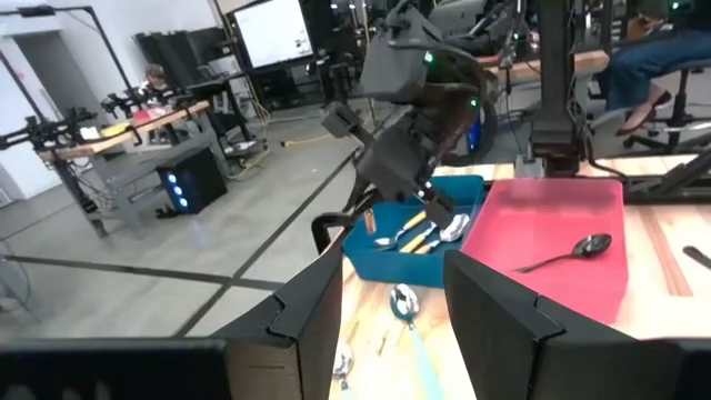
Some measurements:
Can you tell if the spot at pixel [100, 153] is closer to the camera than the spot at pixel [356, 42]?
yes
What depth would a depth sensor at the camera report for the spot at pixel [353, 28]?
4.11 m
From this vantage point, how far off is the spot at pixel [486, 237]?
0.57 m
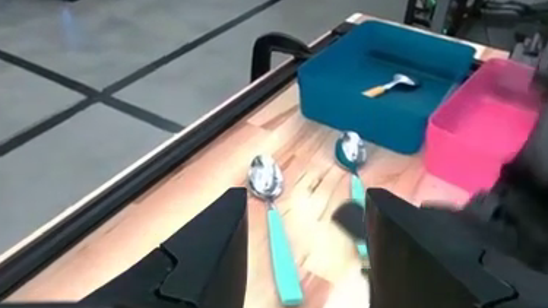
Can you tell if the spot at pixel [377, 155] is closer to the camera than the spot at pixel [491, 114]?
yes
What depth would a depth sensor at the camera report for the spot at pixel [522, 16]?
2.80 m
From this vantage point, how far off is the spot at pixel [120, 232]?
0.46 m
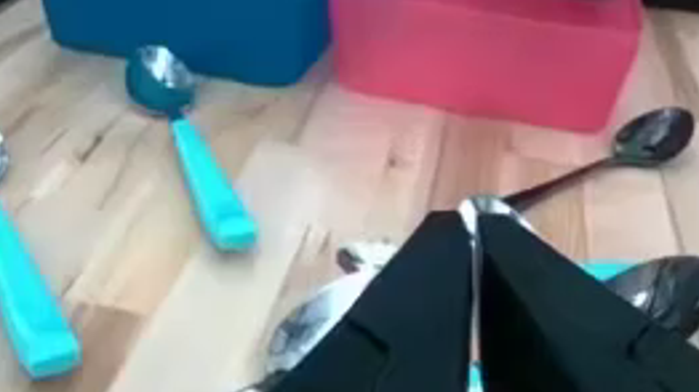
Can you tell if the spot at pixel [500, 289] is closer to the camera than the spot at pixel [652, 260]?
yes
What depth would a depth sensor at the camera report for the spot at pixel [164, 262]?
0.37 m
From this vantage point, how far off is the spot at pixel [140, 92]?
0.49 m
